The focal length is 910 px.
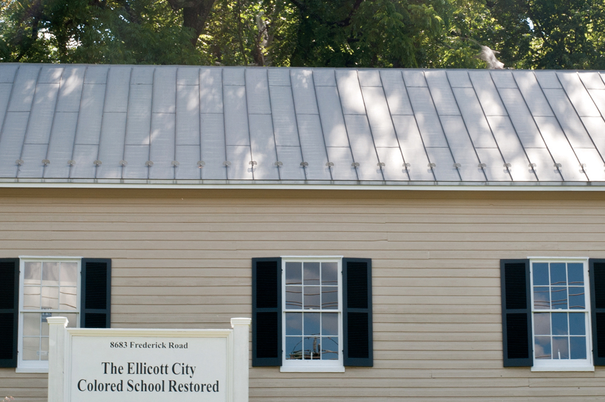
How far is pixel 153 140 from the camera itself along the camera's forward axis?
12.3m

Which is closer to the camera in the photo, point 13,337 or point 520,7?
point 13,337

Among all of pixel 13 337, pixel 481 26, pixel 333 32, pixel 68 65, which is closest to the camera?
pixel 13 337

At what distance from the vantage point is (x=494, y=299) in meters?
12.0

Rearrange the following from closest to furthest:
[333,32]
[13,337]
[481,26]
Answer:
[13,337], [333,32], [481,26]

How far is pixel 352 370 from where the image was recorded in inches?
460

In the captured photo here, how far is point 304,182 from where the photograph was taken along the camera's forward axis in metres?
11.7

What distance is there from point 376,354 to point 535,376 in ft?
6.88

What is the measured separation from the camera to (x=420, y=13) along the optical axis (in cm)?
2056

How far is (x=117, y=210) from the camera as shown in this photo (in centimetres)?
1176

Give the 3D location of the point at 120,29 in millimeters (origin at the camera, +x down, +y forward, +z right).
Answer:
(-3910, 20576, -4147)

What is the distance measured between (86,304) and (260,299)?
2.22 m

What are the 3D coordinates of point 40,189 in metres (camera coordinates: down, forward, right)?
(-0.14, 11.69, -3.40)

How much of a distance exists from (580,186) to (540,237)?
33.1 inches

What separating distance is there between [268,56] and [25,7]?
26.6 feet

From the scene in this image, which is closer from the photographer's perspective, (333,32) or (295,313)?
(295,313)

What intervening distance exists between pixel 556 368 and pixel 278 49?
51.7ft

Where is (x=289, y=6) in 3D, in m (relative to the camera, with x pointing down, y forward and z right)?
(-5.37, 24.95, -0.35)

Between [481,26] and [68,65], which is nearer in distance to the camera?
[68,65]

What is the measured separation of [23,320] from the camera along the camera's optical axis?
11478 millimetres

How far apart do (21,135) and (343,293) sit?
4839 mm

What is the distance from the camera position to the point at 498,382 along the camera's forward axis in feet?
38.8

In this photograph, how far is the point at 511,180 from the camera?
1192 cm
